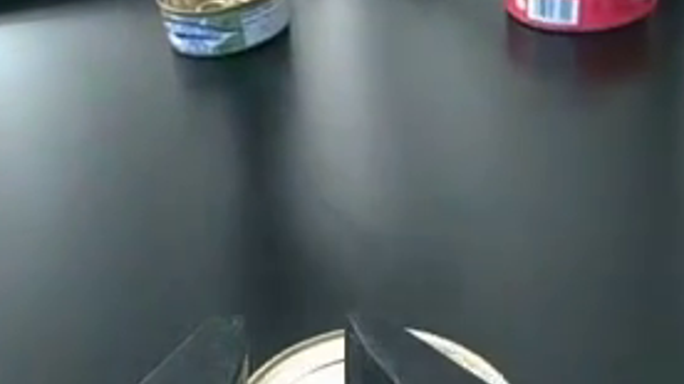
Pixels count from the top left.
Guess how far the spot at pixel x=333, y=182 is from the lens. I need it in cm. Round it.

39 cm

Do you think the spot at pixel x=662, y=291 or the spot at pixel x=514, y=174 is closer to the camera?

the spot at pixel x=662, y=291

Is the spot at pixel x=199, y=357 farther from the camera than the spot at pixel x=536, y=120, or is it the other way around?

the spot at pixel x=536, y=120

How far away from the viewer does the spot at pixel x=410, y=73 sit? I need it in cm. Round it.

47 cm

what depth is the spot at pixel x=593, y=276 at
I need it in cm. Round it.

33 cm

